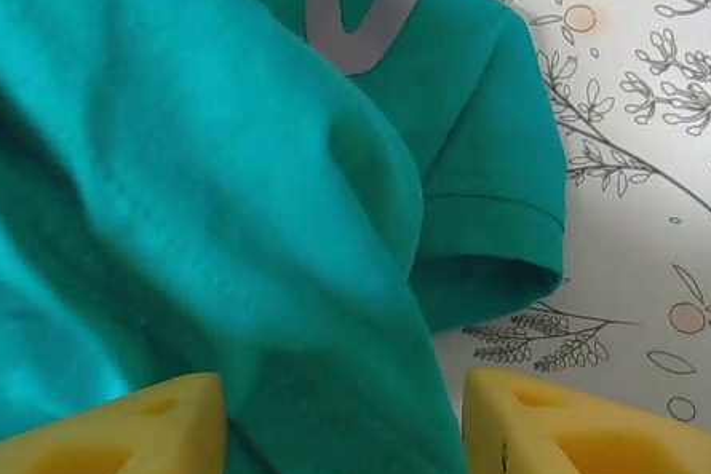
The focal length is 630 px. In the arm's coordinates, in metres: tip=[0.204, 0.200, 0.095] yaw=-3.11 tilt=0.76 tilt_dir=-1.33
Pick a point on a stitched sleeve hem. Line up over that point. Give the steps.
Stitched sleeve hem: pixel (500, 243)
Where the gripper would land: (351, 397)
Offset right in the image ≈ 0.029 m
Offset up in the image ≈ 0.033 m
Image right, in the arm's axes = (cos(yaw), sin(yaw)) = (cos(-3.11), sin(-3.11)) = (-1.000, -0.032)
Image up, in the arm's axes = (-sin(yaw), cos(yaw)) = (0.032, -1.000)
Move = offset right * image right + offset up * image up = 0.029 * (-1.000, -0.032) + 0.033 * (0.032, -1.000) = (-0.028, -0.034) m
Goal = tip + move = (0.204, 0.200) + (-0.028, -0.034) = (0.176, 0.166) m
Distance to move = sqrt((-0.028)^2 + (-0.034)^2) = 0.044 m
Lined up before the move (within 0.02 m)? 0.044 >= 0.02, so no
